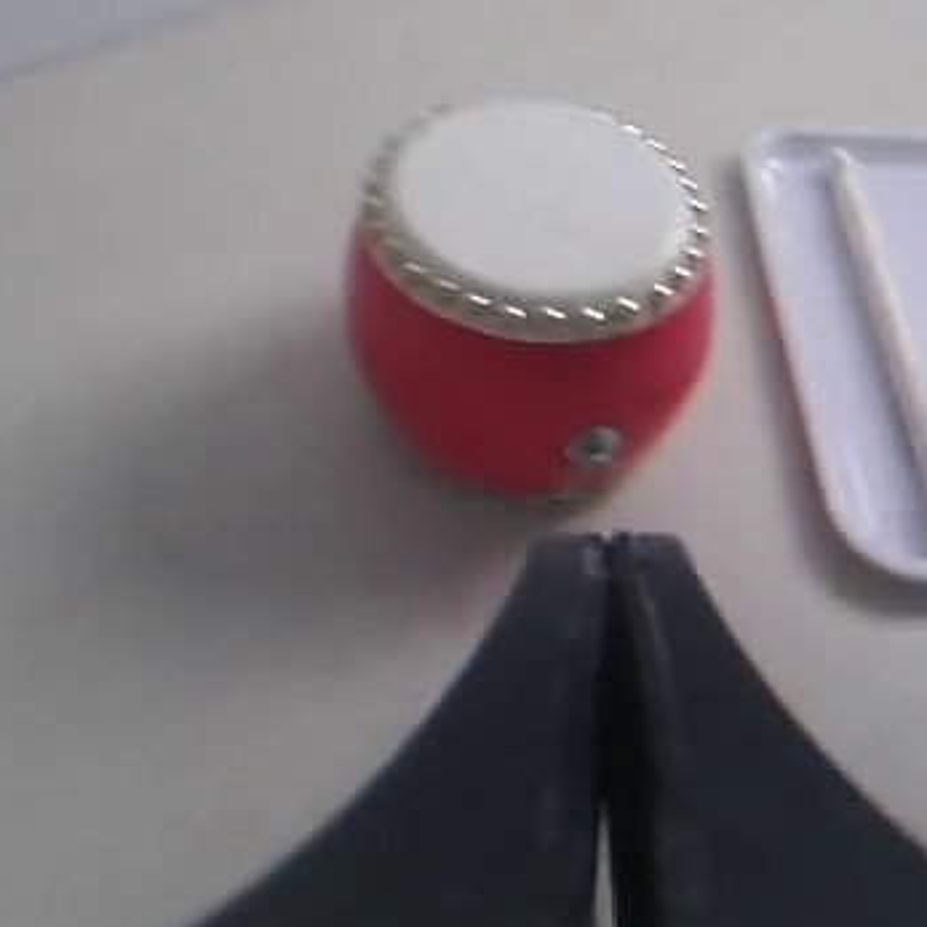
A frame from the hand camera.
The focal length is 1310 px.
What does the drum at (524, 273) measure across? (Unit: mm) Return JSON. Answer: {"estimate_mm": 127}
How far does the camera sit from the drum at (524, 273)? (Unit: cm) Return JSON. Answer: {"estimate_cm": 42.9}
